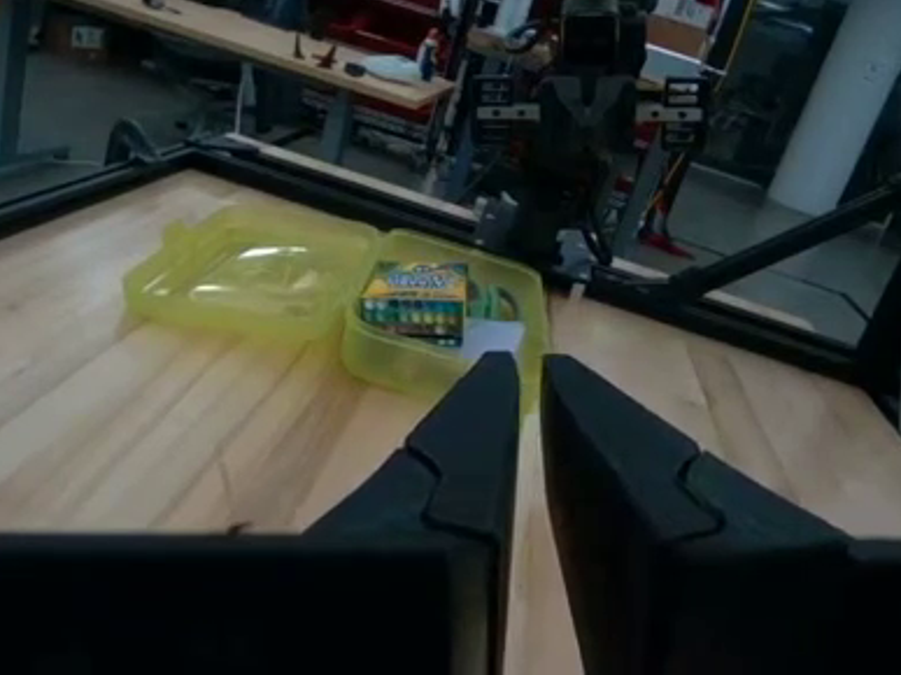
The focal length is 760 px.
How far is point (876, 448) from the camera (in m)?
0.630
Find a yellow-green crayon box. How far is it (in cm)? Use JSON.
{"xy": [413, 299], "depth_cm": 54.0}
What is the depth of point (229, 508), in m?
0.356
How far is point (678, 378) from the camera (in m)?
0.647
